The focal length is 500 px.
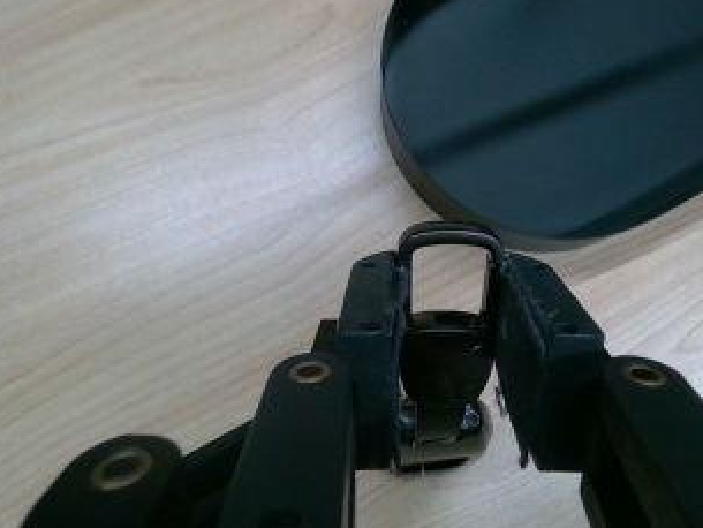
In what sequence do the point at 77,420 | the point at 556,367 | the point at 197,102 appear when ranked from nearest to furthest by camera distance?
the point at 556,367, the point at 77,420, the point at 197,102

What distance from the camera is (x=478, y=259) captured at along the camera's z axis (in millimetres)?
228

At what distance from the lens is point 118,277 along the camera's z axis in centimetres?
23.3

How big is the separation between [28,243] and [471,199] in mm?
201

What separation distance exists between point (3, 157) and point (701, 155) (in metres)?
0.331

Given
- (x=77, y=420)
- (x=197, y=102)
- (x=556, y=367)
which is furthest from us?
(x=197, y=102)

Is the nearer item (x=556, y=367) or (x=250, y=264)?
(x=556, y=367)

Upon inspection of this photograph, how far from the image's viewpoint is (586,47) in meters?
0.239

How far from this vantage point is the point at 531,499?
210 millimetres

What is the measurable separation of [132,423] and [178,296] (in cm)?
5.7

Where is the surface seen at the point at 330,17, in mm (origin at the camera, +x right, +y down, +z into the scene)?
(-10, -123, 250)

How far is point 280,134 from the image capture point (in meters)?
0.241

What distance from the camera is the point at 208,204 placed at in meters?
0.237

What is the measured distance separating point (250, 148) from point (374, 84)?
0.221 feet

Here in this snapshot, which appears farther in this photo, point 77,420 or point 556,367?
point 77,420

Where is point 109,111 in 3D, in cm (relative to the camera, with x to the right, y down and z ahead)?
(-11.3, -7.2, 24.6)

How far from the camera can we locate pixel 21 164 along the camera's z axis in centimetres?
24.4

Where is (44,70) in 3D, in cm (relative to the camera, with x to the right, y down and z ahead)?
(-14.4, -9.2, 25.1)

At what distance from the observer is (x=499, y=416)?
0.708ft

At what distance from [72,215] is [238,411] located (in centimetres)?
11.7

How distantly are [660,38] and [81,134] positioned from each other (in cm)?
28.6

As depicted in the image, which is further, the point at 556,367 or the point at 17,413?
the point at 17,413

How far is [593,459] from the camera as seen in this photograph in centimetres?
7.1
